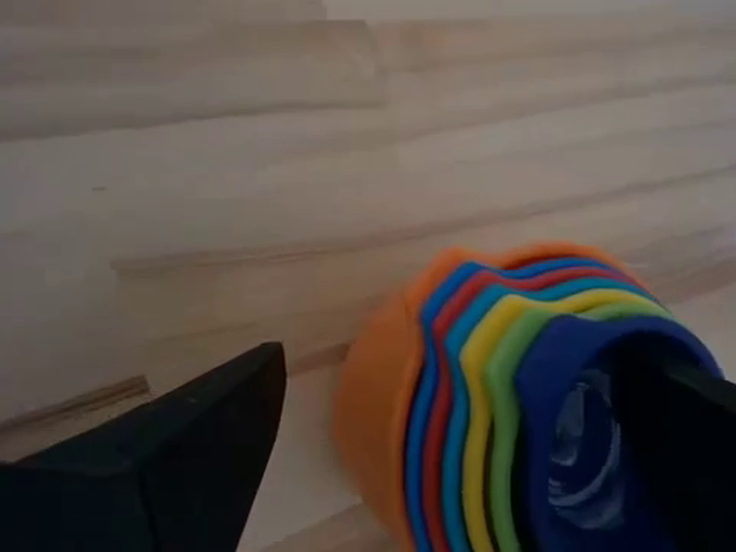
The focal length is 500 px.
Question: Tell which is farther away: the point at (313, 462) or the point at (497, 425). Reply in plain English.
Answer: Between the point at (313, 462) and the point at (497, 425), the greater distance from the camera belongs to the point at (313, 462).

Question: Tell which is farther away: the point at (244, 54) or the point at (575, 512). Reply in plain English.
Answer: Between the point at (244, 54) and the point at (575, 512), the greater distance from the camera belongs to the point at (244, 54).

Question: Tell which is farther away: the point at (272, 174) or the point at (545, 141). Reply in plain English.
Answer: Between the point at (272, 174) and the point at (545, 141), the greater distance from the camera belongs to the point at (545, 141).

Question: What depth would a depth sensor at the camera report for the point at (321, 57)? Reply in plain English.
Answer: The camera is separated from the point at (321, 57) by 0.145 metres.

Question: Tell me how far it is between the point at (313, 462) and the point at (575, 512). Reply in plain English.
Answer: The distance from the point at (313, 462) to the point at (575, 512) is 0.072 metres.

